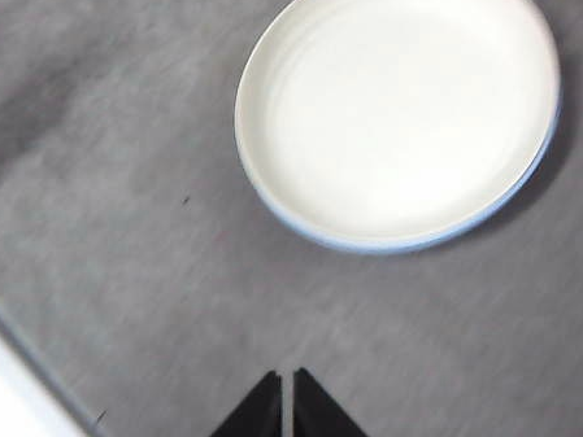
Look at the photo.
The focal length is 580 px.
The distance between the lens and the surface at (297, 397) is 0.11 metres.
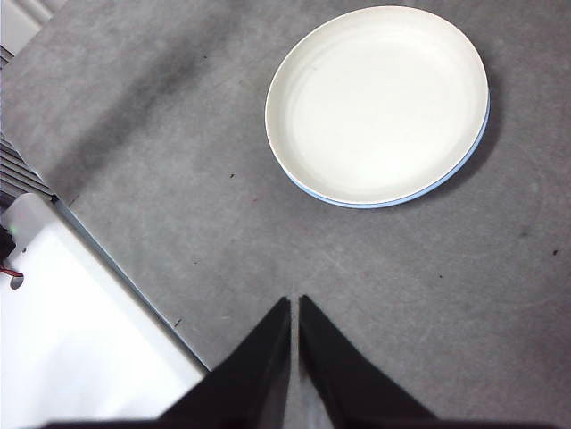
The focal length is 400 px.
The distance between the lens and the surface at (247, 399) is 0.07 metres.
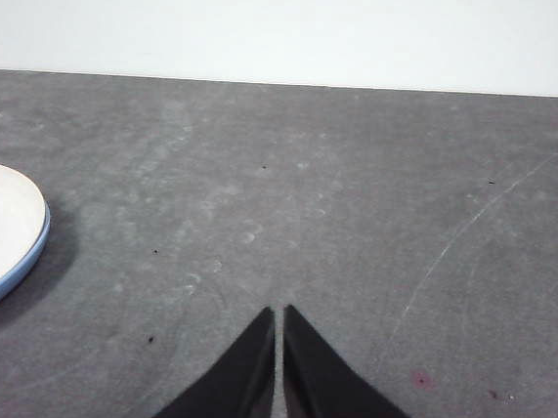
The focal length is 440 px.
The distance between the lens and the surface at (511, 110) is 0.60 metres.
